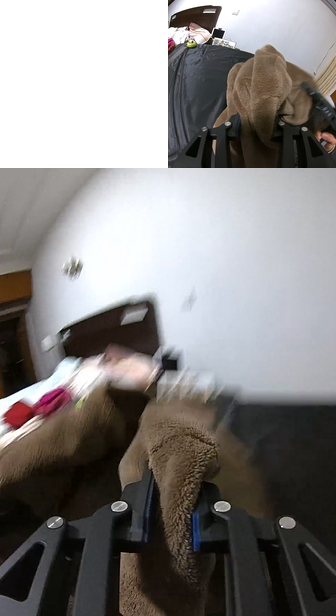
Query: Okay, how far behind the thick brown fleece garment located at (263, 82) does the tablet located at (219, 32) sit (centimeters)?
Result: Around 72.9 centimetres.
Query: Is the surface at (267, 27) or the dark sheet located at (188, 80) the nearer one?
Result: The dark sheet located at (188, 80).
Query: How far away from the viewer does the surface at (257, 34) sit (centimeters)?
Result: Around 96.5 centimetres.
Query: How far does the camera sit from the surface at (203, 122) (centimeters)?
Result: Around 16.0 centimetres.
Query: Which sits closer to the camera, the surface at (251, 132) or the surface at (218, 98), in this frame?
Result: The surface at (251, 132).
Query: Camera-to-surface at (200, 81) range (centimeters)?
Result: Around 24.2 centimetres.
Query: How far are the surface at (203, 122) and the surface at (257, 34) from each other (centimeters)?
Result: Around 114.1 centimetres.
